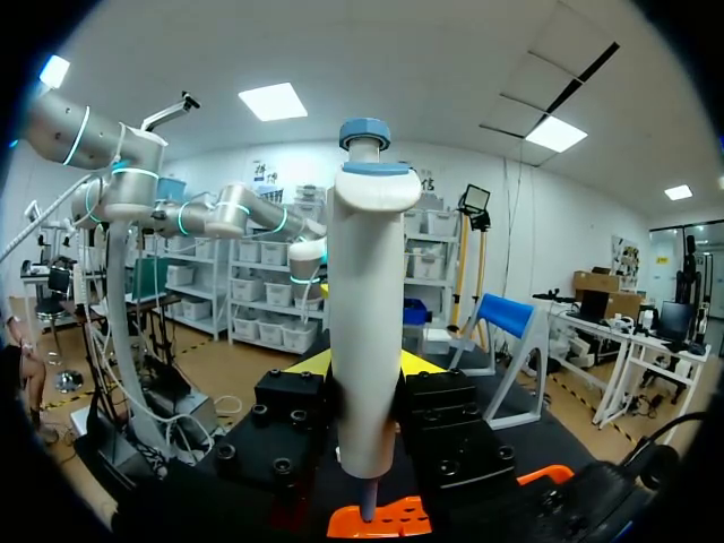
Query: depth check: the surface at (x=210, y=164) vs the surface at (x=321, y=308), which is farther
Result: It would be the surface at (x=210, y=164).
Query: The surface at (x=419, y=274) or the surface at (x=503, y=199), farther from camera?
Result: That would be the surface at (x=503, y=199).
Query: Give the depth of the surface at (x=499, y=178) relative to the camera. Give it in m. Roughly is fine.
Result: Somewhere near 2.6 m.
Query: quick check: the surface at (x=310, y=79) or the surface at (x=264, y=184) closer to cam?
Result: Should be the surface at (x=310, y=79).
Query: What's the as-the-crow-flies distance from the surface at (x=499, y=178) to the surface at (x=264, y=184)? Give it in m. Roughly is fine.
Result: My estimate is 3.1 m.
